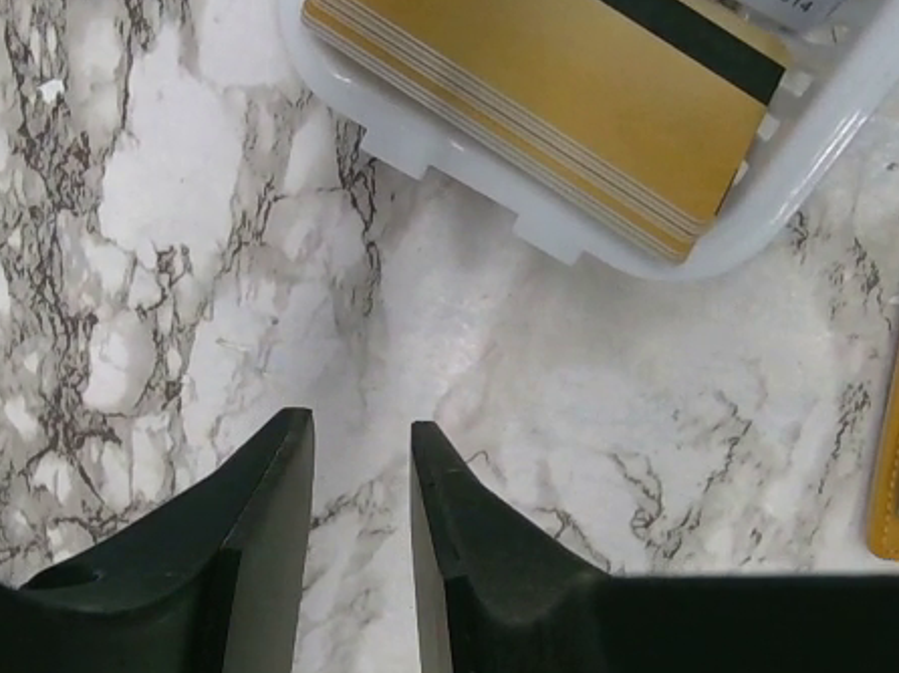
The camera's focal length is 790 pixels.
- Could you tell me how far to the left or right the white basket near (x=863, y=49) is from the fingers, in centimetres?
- For the white basket near (x=863, y=49): 8.6 cm right.
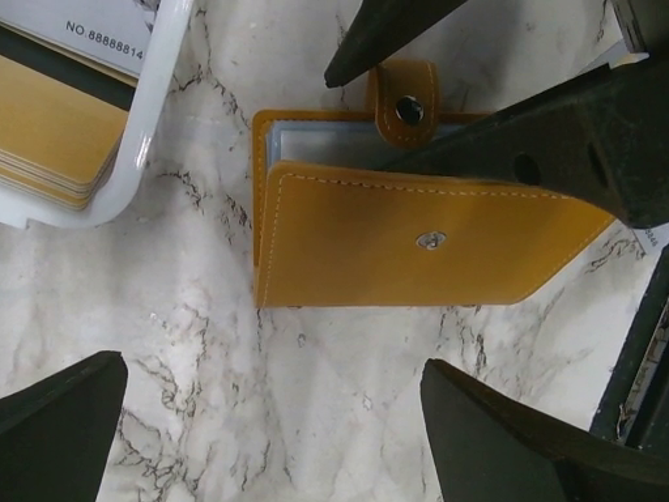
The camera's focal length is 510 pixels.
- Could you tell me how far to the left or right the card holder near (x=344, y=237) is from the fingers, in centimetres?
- For the card holder near (x=344, y=237): 2.4 cm right.
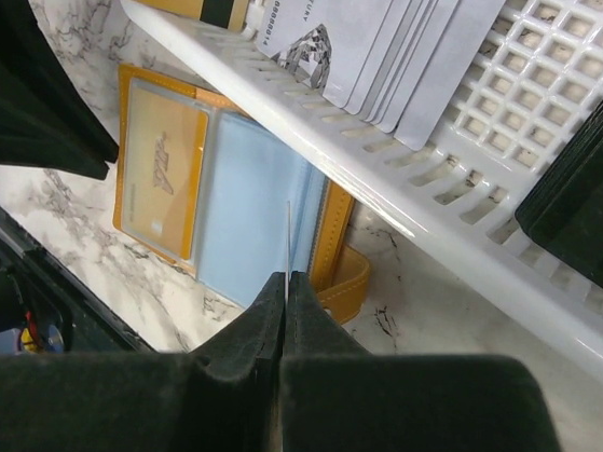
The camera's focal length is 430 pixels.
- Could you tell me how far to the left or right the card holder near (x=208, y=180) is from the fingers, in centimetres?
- For the card holder near (x=208, y=180): 4.4 cm left.
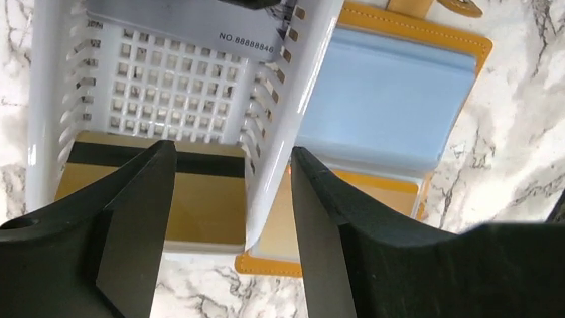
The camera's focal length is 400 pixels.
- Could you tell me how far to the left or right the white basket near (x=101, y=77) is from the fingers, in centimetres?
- For the white basket near (x=101, y=77): 6.4 cm left.
